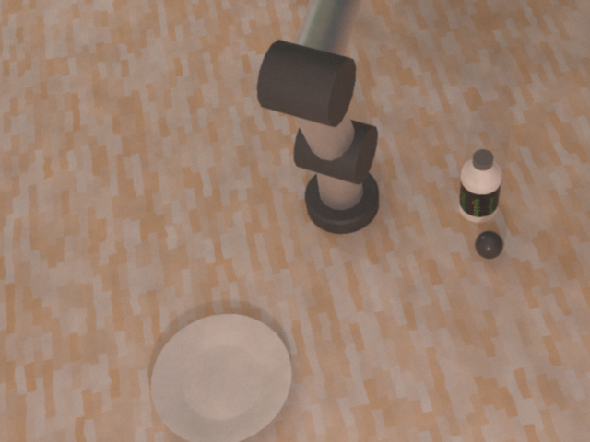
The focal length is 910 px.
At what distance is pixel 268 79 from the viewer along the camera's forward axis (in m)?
1.109

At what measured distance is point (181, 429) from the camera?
4.090ft

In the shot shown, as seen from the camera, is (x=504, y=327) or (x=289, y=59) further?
(x=504, y=327)

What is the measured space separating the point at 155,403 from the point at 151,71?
66.0 centimetres

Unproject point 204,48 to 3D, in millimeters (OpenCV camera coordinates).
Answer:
(-168, -319, 1679)

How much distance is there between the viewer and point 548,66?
1.563 m

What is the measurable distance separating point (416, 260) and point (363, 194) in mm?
132

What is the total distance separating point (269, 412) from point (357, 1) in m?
0.574

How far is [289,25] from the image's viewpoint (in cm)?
168.8

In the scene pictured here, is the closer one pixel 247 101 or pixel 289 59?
pixel 289 59

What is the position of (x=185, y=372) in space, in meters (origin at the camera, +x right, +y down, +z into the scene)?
(-0.157, 0.218, 1.309)

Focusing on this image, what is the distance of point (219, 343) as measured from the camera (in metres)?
1.328

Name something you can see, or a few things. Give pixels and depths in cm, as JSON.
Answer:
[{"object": "plate", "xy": [221, 378], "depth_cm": 129.8}, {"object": "bottle", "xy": [480, 187], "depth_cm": 132.7}, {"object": "ball", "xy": [489, 244], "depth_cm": 133.1}]

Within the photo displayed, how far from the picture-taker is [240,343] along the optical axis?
1323 millimetres

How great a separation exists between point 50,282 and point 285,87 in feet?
1.825

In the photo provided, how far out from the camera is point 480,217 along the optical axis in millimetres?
1390

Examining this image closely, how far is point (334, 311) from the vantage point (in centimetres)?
134.2
